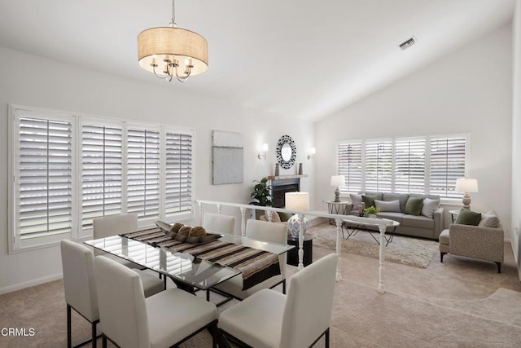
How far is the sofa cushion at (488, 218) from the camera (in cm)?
410.9
